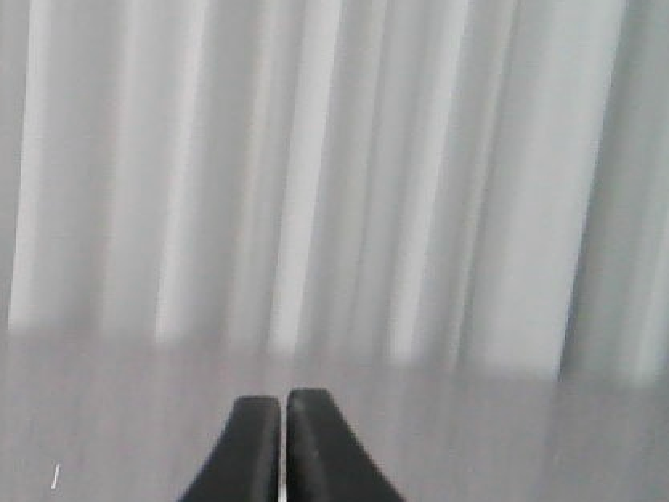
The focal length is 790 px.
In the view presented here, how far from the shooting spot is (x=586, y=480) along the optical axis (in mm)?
612

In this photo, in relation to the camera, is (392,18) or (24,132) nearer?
(24,132)

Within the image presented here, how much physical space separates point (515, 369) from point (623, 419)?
138 mm

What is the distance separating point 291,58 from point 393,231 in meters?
0.210

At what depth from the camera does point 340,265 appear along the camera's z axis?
2.812 ft

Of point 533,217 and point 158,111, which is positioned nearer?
point 158,111

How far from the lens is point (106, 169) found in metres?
0.818

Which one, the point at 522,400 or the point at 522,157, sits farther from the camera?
the point at 522,157

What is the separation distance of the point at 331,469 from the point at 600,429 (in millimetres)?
688

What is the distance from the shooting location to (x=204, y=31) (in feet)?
2.475

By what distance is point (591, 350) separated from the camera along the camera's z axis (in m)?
0.906

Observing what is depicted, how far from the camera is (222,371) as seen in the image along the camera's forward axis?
0.741 m

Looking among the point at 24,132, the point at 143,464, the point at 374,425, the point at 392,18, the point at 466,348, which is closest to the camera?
the point at 143,464

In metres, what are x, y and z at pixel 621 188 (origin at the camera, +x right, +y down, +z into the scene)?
(0.305, -0.067, 0.875)

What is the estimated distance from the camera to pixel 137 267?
834 millimetres

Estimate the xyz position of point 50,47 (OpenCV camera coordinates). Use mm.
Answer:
(-272, -195, 744)

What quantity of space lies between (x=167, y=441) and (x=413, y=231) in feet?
1.194

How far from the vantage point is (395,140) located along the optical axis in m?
0.837

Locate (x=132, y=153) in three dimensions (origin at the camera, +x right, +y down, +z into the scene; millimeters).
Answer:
(-211, -102, 815)

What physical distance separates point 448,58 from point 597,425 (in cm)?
37.3

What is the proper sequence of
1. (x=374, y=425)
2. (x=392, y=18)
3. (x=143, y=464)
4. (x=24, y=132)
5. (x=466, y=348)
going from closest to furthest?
1. (x=143, y=464)
2. (x=374, y=425)
3. (x=24, y=132)
4. (x=392, y=18)
5. (x=466, y=348)

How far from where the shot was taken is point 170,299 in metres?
0.801

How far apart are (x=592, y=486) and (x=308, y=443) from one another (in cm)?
56.0
